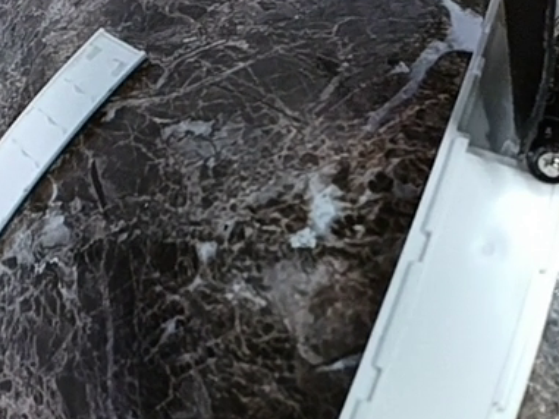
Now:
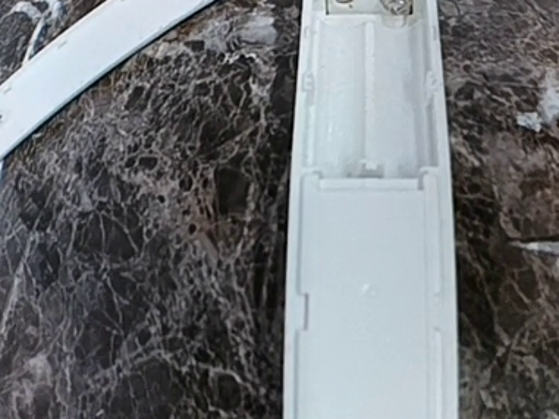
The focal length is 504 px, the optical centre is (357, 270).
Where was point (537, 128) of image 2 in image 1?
[312, 243]
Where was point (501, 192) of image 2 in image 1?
[293, 323]
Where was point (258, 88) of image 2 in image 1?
[67, 291]
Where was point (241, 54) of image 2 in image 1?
[46, 262]
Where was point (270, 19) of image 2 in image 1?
[61, 218]
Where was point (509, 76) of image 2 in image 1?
[274, 200]
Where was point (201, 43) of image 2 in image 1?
[14, 259]
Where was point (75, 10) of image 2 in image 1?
out of view
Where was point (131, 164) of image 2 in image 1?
out of view
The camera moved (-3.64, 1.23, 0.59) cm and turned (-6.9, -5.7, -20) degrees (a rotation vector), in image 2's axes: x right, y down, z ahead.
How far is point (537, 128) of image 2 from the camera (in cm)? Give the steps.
Match in image 1: (312, 243)
Lens distortion: too large to triangulate
Estimated depth ≈ 11.1 cm
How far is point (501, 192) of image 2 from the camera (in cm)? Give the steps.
Match in image 1: (293, 323)
Lens distortion: small
Without the rotation = (293, 323) rotated by (6.9, 5.7, 20) degrees = (339, 247)
Disparity in x = 339 − 501 = -162 px
Pixels from centre = 339 − 357 = -18 px
Depth = (focal length × move right − pixels from centre × move ahead) ÷ disparity = (504 × (-3.64) − (-18) × 0.59) ÷ (-162) = (-1834.56 − (-10.62)) ÷ (-162) = -1823.94 ÷ (-162) = 11.3 cm
